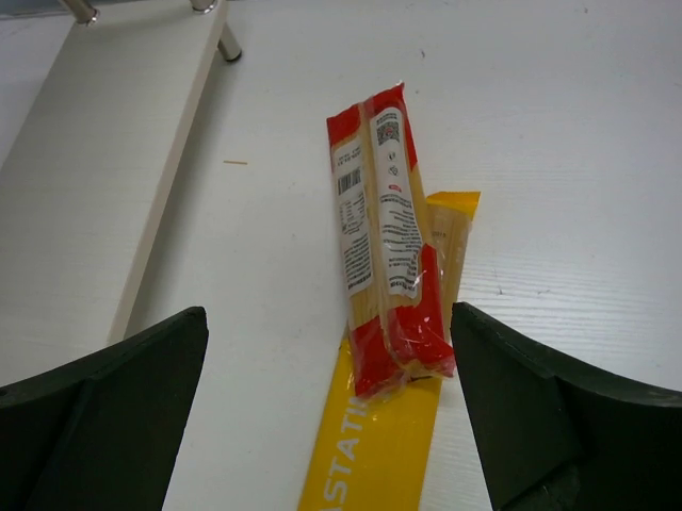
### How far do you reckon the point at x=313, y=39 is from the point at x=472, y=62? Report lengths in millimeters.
186

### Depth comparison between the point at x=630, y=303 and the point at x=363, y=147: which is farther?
point at x=363, y=147

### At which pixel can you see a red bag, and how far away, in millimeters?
x=383, y=234, 323 millimeters

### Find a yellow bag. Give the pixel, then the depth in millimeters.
x=394, y=448, 312 millimeters

